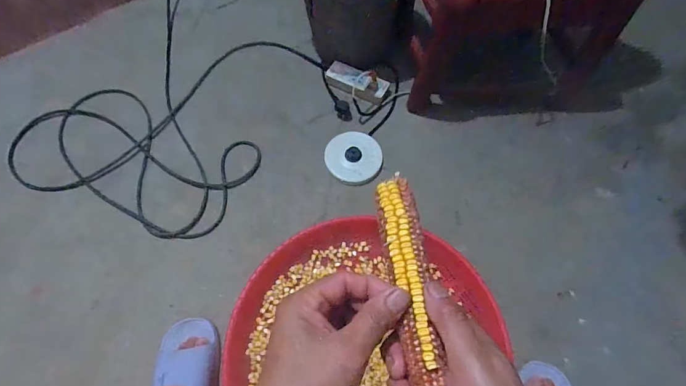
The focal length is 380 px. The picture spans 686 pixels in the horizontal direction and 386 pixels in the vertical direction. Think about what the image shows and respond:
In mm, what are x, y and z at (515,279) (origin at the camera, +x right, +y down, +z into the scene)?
(344, 172, 758)

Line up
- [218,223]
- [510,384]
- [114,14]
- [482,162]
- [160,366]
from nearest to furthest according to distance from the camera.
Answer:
[510,384], [160,366], [218,223], [482,162], [114,14]

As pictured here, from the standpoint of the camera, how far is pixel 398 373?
0.833ft

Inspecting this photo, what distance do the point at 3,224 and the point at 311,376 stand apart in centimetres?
87.2

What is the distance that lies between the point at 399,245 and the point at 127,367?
0.62 m

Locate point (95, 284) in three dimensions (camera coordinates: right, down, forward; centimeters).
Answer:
(-47.0, 17.4, 72.1)

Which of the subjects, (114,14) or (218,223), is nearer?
(218,223)

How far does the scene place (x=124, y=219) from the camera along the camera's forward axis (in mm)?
754

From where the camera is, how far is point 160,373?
0.61 metres

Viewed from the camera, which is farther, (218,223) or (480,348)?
(218,223)

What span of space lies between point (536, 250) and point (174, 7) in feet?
3.55

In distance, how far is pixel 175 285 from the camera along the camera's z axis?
2.361 feet

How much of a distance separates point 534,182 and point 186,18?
0.97 metres

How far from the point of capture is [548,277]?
0.74 meters

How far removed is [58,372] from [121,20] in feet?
2.95

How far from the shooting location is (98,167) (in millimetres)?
852

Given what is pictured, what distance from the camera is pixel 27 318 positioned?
71.3 centimetres

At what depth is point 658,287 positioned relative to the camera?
0.79 metres

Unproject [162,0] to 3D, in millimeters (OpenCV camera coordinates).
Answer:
(-516, -548, 1087)

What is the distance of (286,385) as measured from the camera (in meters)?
0.22

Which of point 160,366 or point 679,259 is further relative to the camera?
point 679,259

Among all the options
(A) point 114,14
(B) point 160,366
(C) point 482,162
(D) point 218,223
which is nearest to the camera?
(B) point 160,366

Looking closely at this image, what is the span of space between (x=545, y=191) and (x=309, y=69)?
1.990 feet
